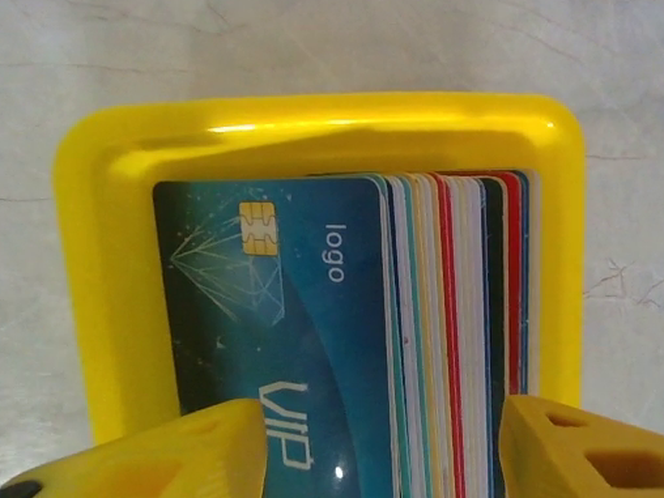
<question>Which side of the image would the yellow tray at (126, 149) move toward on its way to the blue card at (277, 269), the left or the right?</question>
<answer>right</answer>
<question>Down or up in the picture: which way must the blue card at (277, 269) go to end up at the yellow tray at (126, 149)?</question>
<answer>up</answer>
